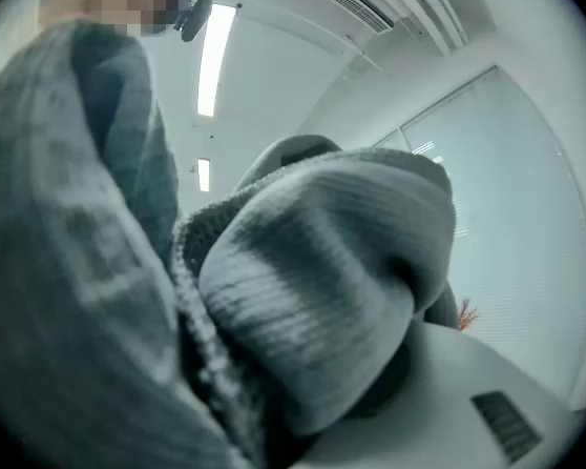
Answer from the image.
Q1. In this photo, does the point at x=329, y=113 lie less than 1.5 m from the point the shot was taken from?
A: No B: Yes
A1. A: No

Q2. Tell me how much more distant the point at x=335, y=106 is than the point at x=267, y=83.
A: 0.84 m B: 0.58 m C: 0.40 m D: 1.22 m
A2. C: 0.40 m

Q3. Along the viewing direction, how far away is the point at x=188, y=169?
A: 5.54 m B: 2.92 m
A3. B: 2.92 m

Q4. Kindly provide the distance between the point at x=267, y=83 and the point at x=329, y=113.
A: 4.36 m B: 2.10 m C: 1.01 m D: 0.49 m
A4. C: 1.01 m

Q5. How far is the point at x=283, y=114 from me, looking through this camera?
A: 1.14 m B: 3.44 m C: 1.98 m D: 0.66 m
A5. C: 1.98 m

